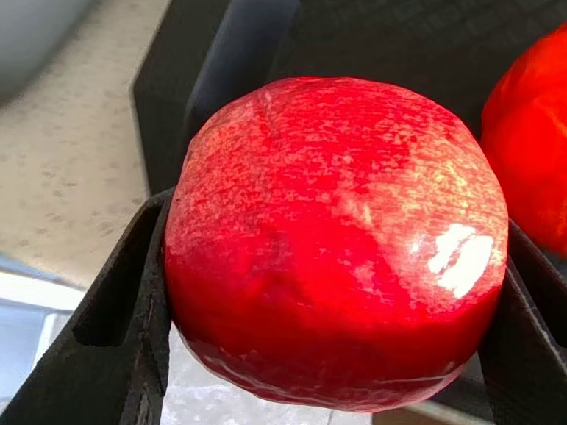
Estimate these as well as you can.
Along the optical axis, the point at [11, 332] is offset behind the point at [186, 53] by 30 inches.
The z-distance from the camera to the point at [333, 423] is 38 inches.
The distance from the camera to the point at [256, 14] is 9 inches.
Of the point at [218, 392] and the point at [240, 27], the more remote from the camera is the point at [218, 392].
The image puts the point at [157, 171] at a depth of 9 inches.
